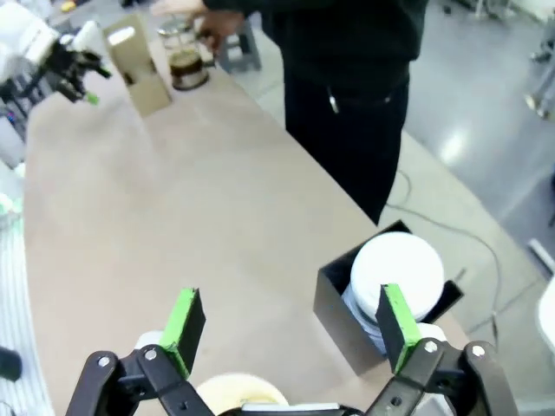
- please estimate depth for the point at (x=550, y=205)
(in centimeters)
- 147.4 centimeters
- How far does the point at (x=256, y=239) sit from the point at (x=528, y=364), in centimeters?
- 142.8 centimeters
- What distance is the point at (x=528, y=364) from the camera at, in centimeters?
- 98.5 centimeters
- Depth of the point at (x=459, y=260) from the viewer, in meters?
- 1.332 meters
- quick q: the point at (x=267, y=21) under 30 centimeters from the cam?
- no
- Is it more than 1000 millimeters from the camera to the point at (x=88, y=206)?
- no
